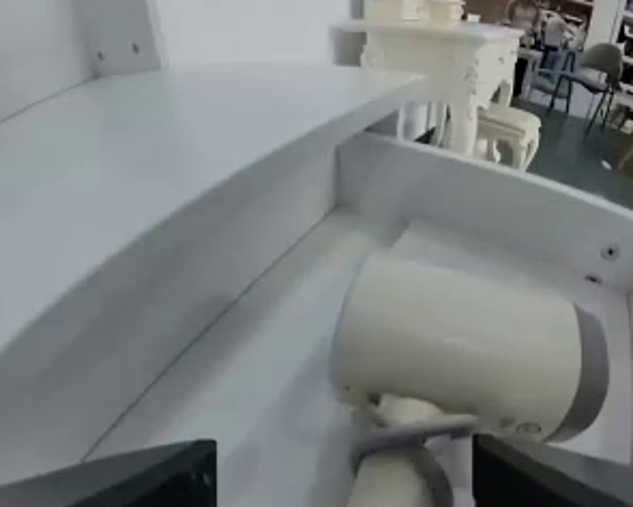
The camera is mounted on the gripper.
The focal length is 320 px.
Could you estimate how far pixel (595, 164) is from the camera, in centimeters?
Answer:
184.3
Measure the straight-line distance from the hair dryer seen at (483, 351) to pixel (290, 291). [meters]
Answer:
0.163
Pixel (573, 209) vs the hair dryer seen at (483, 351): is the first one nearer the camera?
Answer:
no
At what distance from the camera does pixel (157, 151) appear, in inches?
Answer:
6.0
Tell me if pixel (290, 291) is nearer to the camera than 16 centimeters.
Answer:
no
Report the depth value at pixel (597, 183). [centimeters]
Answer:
164.3
